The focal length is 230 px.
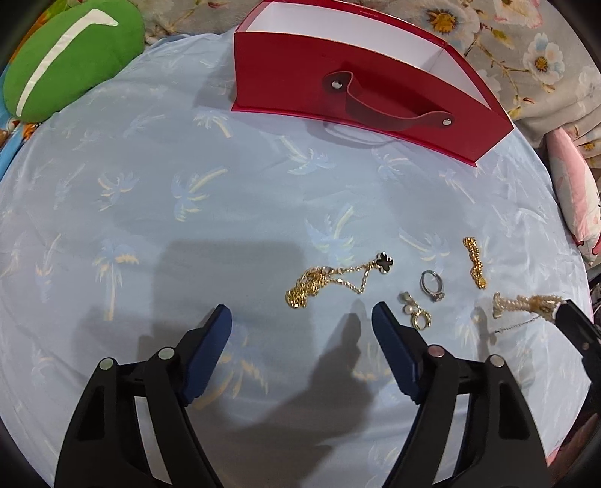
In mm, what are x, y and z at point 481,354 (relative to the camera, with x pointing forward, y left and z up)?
(129, -148, -90)

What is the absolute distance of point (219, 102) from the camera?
209 mm

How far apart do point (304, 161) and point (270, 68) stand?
9.6 cm

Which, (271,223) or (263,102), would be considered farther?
(263,102)

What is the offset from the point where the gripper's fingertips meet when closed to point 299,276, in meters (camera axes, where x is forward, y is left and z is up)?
(0.008, 0.000, 0.015)

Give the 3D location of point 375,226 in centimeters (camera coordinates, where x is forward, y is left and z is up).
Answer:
(16.5, -5.6, 1.3)

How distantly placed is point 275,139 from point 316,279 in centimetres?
12.9

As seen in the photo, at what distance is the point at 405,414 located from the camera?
0.347ft

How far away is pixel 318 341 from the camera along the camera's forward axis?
123 mm

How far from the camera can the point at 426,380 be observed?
0.062 meters

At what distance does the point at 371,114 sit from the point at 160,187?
7.14 inches

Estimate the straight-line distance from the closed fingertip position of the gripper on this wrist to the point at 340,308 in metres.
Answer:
0.024

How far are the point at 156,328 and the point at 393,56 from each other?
51.6 centimetres

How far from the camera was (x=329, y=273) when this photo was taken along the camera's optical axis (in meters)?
0.142

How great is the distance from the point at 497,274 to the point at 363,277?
0.158 m

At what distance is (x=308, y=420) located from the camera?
10.0 cm

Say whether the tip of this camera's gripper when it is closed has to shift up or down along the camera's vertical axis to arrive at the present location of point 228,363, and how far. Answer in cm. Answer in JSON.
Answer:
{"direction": "down", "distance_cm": 3.0}

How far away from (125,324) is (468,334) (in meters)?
0.241

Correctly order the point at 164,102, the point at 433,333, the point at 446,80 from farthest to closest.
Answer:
the point at 446,80, the point at 164,102, the point at 433,333

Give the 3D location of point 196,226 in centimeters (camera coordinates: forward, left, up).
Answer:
(14.2, 6.9, 1.1)

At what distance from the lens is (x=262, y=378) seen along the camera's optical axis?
108mm

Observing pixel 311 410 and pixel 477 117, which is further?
pixel 477 117

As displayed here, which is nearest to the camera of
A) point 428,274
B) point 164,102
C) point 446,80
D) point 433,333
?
point 433,333

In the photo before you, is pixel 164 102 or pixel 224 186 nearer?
pixel 224 186

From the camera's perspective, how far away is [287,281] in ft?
0.446

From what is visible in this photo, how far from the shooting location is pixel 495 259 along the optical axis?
6.94 inches

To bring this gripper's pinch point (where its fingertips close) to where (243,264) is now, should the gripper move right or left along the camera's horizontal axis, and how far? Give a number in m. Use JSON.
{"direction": "left", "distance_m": 0.034}
